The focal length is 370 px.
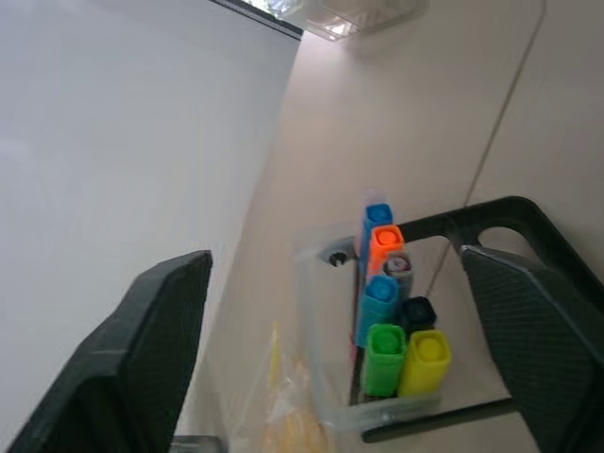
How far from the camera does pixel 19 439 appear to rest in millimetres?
51

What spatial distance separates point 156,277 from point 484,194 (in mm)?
159

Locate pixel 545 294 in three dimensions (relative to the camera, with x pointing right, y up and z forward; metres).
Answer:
(0.044, -0.012, 0.068)

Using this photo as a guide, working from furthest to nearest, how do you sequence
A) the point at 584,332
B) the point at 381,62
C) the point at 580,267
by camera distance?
the point at 381,62 > the point at 580,267 > the point at 584,332

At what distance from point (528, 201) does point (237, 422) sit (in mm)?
379

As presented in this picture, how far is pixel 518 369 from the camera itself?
0.08 meters

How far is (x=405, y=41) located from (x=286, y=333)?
25.6cm

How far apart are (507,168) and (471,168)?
0.02m

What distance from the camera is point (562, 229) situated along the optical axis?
14.2 cm

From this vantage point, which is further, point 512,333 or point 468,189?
point 468,189

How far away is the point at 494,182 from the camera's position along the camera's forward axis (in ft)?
0.58

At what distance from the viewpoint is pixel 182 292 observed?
77 mm

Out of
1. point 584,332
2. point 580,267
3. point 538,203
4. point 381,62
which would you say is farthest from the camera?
point 381,62

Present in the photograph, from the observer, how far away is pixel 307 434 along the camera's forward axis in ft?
0.73

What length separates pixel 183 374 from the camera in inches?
3.01

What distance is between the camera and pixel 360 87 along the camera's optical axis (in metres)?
0.32

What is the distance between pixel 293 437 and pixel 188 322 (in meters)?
0.18

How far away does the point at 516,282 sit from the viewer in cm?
7.7

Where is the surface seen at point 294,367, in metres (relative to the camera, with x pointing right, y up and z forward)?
(-0.007, -0.112, 0.298)

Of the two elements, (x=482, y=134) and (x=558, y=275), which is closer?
(x=558, y=275)

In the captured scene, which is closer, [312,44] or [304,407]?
[304,407]

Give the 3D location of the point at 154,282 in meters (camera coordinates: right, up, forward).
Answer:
(-0.029, -0.011, 0.072)

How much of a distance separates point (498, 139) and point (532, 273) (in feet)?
0.42
